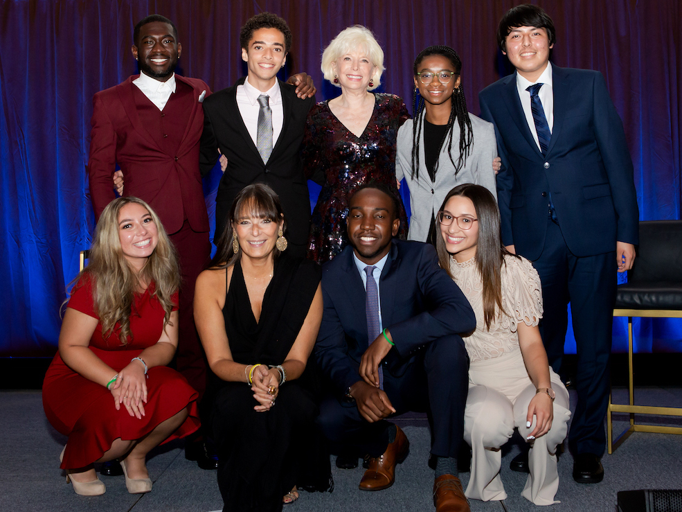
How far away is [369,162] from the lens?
2588 millimetres

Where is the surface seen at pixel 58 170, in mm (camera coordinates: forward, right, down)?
(4664, -2307, -701)

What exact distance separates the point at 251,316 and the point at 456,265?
84cm

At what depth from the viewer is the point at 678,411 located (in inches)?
102

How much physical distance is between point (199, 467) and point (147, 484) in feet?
0.95

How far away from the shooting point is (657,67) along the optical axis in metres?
4.46

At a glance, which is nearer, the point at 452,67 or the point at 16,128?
the point at 452,67

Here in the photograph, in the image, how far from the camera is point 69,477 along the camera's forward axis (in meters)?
2.31

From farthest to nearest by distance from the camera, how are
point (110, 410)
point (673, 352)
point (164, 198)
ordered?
point (673, 352) > point (164, 198) > point (110, 410)

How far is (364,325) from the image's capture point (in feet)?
7.23

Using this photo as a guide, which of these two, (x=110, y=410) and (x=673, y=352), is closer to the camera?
(x=110, y=410)

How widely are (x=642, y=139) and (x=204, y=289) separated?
3829 millimetres

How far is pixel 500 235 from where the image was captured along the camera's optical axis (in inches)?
87.5

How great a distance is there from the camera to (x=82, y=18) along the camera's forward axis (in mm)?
4621

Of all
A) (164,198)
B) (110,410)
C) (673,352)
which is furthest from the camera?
(673,352)

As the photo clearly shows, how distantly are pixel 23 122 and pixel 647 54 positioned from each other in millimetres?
5028

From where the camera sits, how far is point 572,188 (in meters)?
2.35

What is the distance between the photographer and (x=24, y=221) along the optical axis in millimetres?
4695

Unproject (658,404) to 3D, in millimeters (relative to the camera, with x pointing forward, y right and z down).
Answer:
(3349, 1860, 867)

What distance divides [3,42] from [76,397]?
376 centimetres

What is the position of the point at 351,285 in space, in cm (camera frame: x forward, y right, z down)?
(221, 4, 11)

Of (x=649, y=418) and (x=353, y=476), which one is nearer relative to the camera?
(x=353, y=476)

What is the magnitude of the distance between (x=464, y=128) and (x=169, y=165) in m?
1.36
